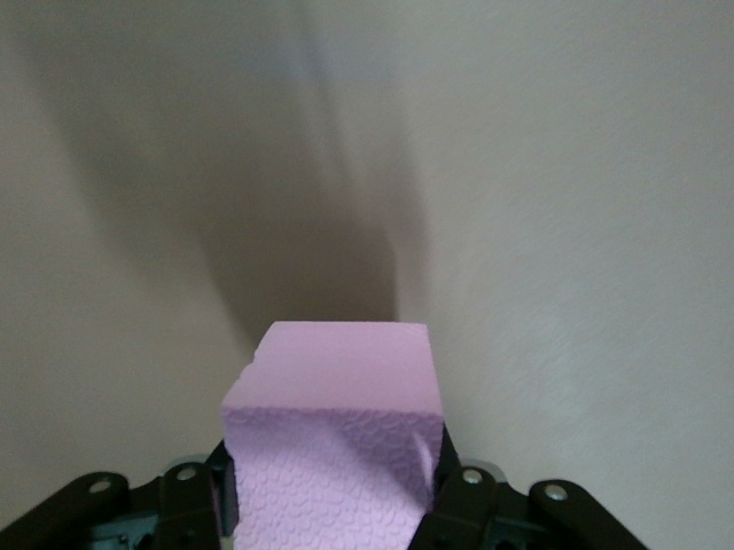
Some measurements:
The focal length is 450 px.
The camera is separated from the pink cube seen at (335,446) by 114 mm.
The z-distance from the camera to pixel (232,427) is 115 mm.
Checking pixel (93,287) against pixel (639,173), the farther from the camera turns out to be pixel (93,287).
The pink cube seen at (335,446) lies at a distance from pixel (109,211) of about 157 mm.
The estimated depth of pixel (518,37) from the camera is 166 mm.
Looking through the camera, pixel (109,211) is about 199 mm away.
